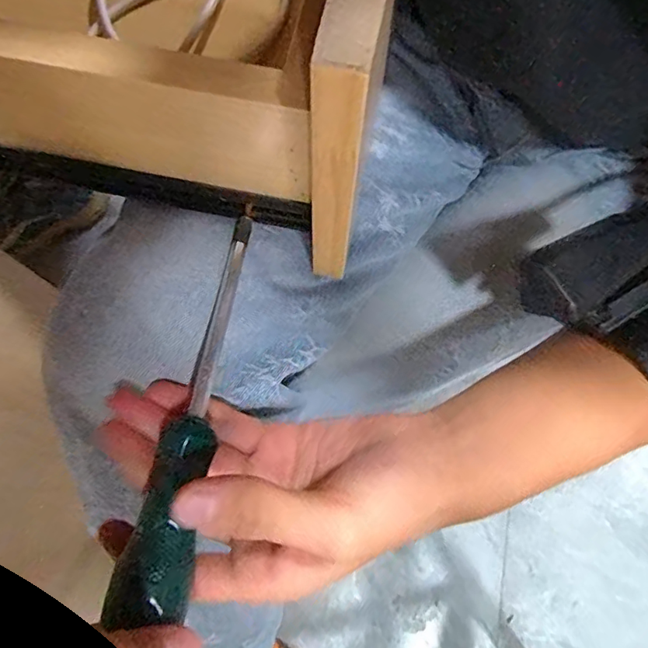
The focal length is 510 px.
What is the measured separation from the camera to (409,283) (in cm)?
32.9

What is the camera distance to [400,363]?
1.088 feet

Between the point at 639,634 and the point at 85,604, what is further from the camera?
the point at 639,634

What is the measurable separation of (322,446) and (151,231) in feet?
0.44

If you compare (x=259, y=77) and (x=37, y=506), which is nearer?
(x=259, y=77)

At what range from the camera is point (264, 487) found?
182 millimetres

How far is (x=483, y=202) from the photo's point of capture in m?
0.34

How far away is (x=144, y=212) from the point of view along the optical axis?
263mm

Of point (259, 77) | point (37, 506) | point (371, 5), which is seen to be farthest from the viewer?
point (37, 506)

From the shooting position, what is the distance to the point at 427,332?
0.33 m

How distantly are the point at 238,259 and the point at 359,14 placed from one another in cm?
12.4

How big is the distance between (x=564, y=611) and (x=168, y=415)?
77.9 cm

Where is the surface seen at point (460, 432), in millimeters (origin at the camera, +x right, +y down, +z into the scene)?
(60, 48, 225)

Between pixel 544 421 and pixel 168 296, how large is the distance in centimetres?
17.7

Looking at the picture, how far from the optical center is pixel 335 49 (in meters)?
0.14

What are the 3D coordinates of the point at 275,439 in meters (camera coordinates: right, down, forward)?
(-0.023, 0.055, 0.244)

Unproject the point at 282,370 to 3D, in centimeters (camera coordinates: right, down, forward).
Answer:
(-2.1, 2.4, 26.5)

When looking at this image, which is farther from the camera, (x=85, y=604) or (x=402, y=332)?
(x=85, y=604)

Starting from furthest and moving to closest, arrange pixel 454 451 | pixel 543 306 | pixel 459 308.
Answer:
pixel 459 308 → pixel 543 306 → pixel 454 451

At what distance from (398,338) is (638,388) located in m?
0.14

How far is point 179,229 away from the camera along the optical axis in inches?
9.91

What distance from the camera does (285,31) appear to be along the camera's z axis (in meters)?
0.29

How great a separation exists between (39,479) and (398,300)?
0.37m
